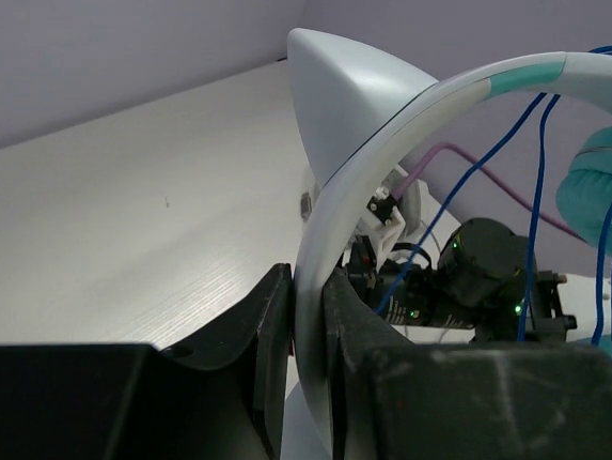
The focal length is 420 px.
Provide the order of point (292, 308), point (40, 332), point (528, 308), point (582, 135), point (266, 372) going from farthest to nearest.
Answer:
1. point (582, 135)
2. point (40, 332)
3. point (528, 308)
4. point (292, 308)
5. point (266, 372)

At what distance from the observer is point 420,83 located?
12.3 centimetres

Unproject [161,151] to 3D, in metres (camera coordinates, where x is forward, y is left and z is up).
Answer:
(0.684, 0.233, 0.127)

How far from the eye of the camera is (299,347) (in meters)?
0.12

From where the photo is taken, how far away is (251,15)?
2.507 feet

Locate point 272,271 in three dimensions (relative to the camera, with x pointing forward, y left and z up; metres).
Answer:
(0.136, 0.011, -0.013)

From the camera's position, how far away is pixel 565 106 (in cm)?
62.9

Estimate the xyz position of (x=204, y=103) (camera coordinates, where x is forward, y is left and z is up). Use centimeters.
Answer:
(77.9, 18.7, 23.4)

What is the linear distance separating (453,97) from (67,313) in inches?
20.64

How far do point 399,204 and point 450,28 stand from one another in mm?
310

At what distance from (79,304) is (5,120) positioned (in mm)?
280

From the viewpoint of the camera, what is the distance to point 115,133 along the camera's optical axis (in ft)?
2.21

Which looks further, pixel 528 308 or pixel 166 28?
pixel 166 28

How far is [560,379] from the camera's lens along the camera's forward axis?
0.102 ft

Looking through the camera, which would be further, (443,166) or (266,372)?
(443,166)

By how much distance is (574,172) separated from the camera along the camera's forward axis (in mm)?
139

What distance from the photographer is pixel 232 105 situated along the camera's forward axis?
800 mm

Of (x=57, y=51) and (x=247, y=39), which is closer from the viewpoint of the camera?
(x=57, y=51)

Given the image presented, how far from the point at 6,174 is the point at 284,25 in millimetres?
573

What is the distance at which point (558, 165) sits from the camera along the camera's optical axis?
2.227 ft

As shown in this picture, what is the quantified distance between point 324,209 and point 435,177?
2.537 ft

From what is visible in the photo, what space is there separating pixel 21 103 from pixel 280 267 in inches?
23.72

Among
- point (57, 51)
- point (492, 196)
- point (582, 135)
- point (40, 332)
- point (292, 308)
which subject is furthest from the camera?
point (492, 196)
